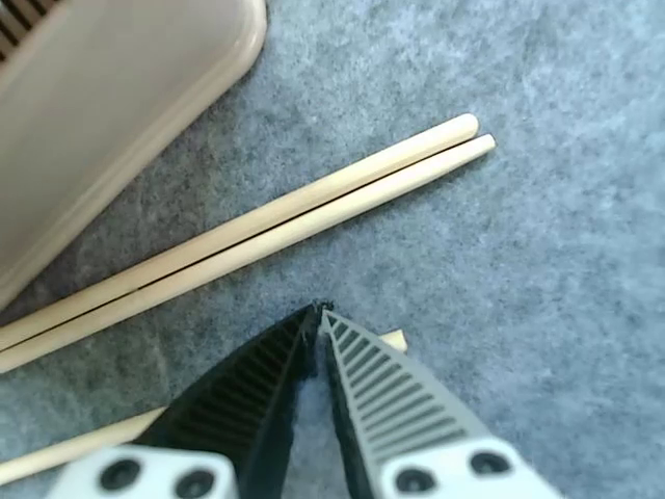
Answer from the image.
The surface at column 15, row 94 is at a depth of seven centimetres.
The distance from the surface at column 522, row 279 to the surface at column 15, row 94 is eleven centimetres.
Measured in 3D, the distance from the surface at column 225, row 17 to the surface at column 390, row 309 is eight centimetres.
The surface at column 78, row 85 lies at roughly eight centimetres from the camera.
